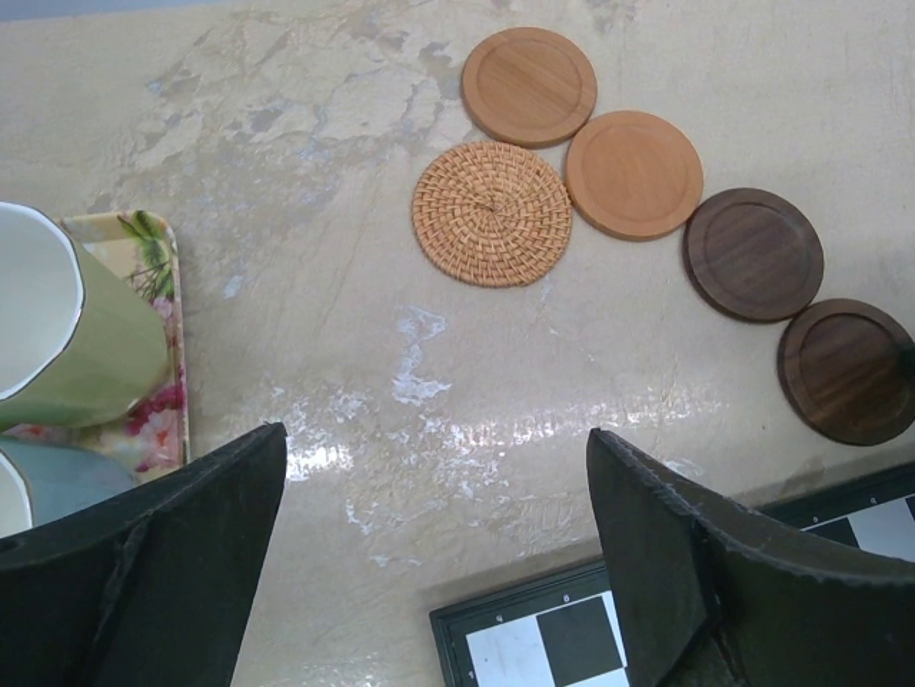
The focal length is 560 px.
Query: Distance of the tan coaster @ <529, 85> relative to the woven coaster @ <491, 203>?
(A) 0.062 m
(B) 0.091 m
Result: (B)
